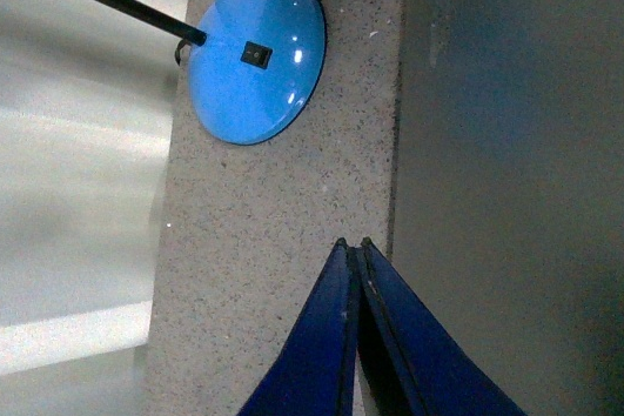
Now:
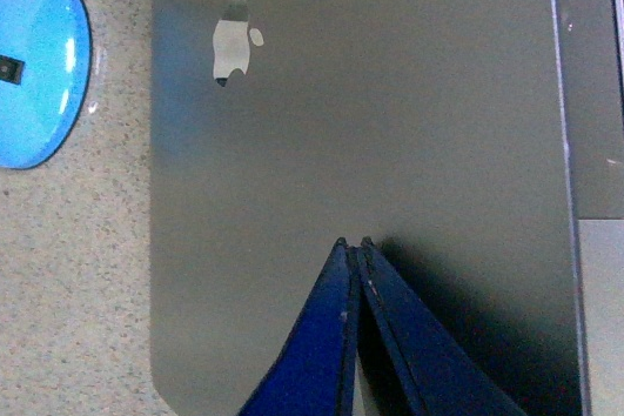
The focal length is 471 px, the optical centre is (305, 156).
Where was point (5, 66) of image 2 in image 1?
[256, 52]
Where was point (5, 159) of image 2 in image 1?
[229, 133]
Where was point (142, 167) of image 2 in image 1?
[379, 150]
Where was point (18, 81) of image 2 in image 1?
[265, 66]
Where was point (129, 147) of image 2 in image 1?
[364, 132]
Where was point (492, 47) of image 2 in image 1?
out of view
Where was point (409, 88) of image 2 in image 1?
out of view
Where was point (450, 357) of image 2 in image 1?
on the gripper
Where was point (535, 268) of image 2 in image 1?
out of view
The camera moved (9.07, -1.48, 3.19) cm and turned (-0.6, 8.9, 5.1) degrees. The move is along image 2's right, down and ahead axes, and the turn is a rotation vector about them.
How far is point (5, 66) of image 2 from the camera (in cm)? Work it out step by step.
Same point in image 1: (256, 52)
Lens distortion: small
Corrected for the turn = (256, 52) rotated by (0.6, -8.9, -5.1) degrees = (170, 52)
Shift in x = 170 - 5 = 165 px
Pixels from centre = 170 - 305 = -135 px
Depth = (focal length * move right - pixels from centre * move ahead) / shift = (471 * 9.07 - (-135) * 3.19) / 165 = (4271.97 - (-430.65)) / 165 = 4702.62 / 165 = 28.5 cm
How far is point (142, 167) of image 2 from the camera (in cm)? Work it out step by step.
Same point in image 1: (379, 150)
Lens distortion: small
Corrected for the turn = (379, 150) rotated by (0.6, -8.9, -5.1) degrees = (304, 142)
Shift in x = 304 - 142 = 162 px
Pixels from centre = 304 - 305 = -1 px
Depth = (focal length * move right - pixels from centre * move ahead) / shift = (471 * 9.07 - (-1) * 3.19) / 162 = (4271.97 - (-3.19)) / 162 = 4275.16 / 162 = 26.4 cm
